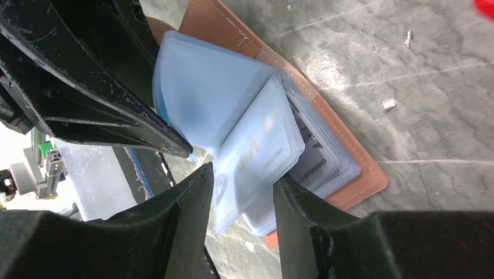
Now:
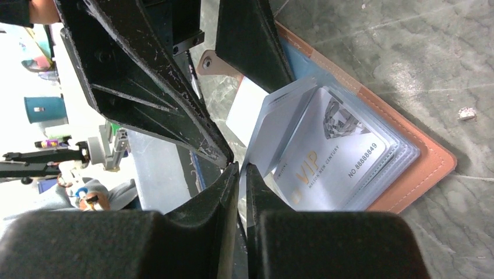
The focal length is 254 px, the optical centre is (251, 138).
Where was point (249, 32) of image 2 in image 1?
moved
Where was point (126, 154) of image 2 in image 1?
[62, 178]
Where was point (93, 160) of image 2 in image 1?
[21, 189]
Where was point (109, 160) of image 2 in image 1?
[43, 187]
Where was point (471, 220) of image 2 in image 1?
[403, 200]
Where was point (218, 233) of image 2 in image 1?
on the gripper
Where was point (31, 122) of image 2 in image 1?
out of view
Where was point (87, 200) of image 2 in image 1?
hidden
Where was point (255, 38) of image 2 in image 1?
hidden
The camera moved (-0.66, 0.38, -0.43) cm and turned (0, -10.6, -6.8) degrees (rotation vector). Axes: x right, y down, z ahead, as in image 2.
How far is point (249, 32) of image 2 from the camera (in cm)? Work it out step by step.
In image 1: it moved, so can't triangulate
Depth ≈ 16.9 cm
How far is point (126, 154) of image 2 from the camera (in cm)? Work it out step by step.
In image 1: (62, 178)
Lens distortion: small
Without the rotation = (62, 178) rotated by (0, 10.6, 6.8) degrees = (124, 156)
Disparity in x = 124 - 126 = -2 px, too small to triangulate
Depth ≈ 90.8 cm
